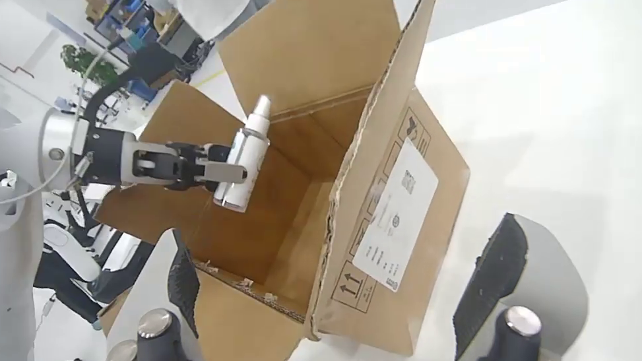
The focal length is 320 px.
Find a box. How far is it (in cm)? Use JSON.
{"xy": [327, 50], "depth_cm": 32.5}
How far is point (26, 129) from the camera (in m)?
0.258
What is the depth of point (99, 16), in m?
4.328
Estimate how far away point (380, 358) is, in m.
0.354
